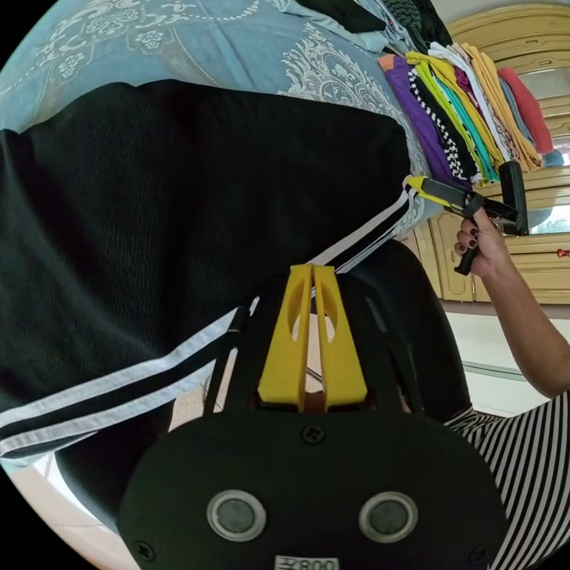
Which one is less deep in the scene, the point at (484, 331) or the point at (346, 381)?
point at (346, 381)
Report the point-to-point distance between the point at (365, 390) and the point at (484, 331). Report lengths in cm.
243.6
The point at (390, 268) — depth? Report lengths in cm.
39.7
